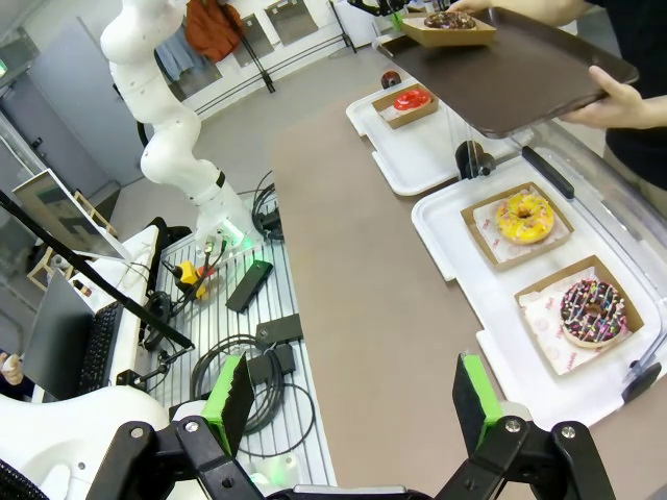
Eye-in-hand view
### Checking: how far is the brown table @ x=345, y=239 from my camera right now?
I'd estimate 708 mm.

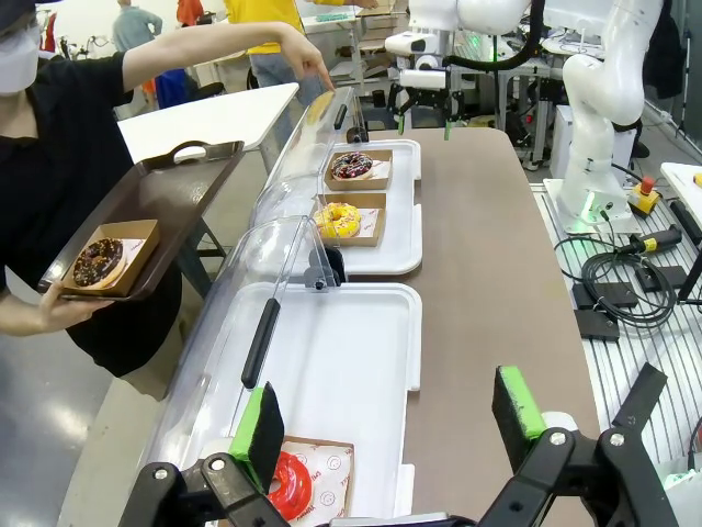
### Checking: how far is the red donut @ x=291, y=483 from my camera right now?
I'd estimate 398 mm.

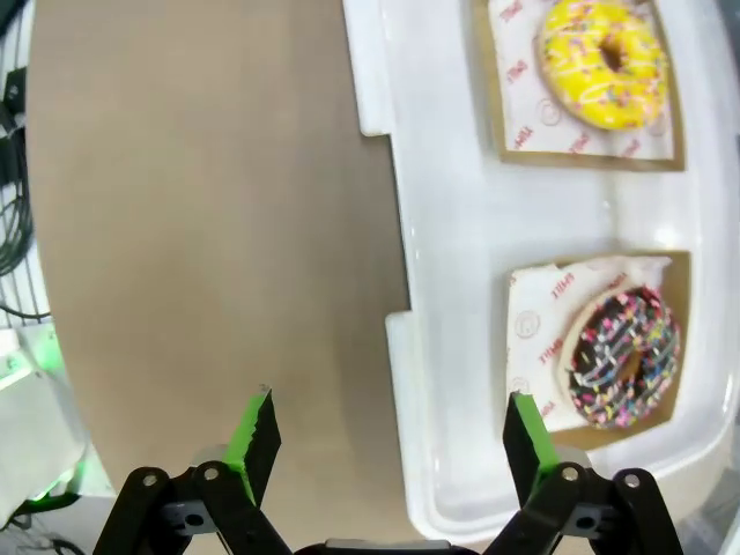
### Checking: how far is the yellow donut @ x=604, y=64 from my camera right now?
I'd estimate 200 mm.

